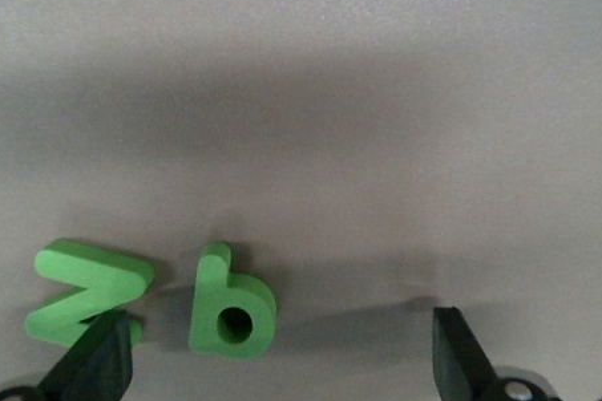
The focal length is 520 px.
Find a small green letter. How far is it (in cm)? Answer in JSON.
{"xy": [231, 324], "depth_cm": 15.4}
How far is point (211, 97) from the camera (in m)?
0.14
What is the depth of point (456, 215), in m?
0.14
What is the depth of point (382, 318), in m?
0.15
